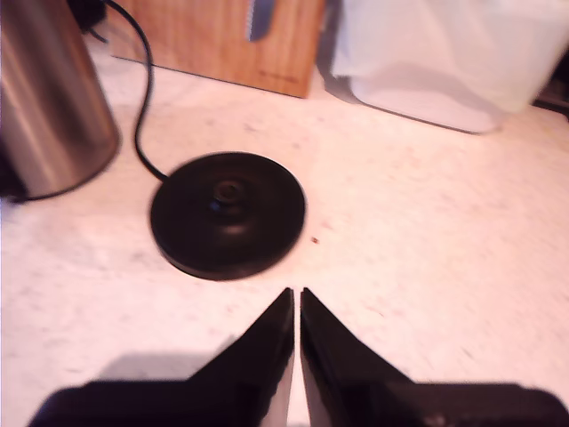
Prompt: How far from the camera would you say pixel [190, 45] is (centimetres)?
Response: 54.4

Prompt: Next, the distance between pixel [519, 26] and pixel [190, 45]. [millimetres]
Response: 389

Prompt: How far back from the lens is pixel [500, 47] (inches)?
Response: 16.8

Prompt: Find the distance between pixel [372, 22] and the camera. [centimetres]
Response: 45.4

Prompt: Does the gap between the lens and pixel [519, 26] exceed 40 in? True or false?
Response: false

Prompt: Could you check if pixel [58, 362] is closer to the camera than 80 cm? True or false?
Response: true

